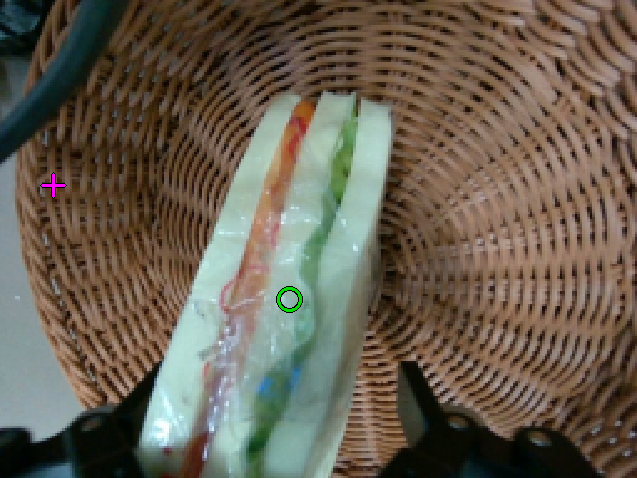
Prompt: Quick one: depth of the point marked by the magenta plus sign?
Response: ~16.8 cm

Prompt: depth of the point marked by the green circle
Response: ~10.4 cm

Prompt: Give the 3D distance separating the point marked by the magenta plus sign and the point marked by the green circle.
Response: ~13.3 cm

